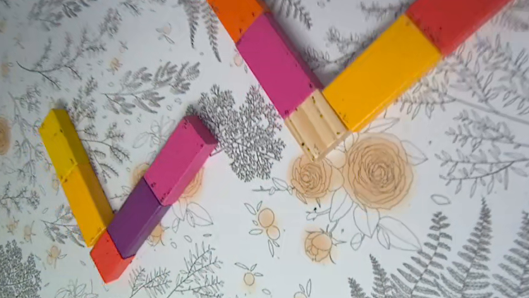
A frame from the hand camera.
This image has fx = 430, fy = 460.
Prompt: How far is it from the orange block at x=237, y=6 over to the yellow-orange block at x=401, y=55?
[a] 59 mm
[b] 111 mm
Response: b

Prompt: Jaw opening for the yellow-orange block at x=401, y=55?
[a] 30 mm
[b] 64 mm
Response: a

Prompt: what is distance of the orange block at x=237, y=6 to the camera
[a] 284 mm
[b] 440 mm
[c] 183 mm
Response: a

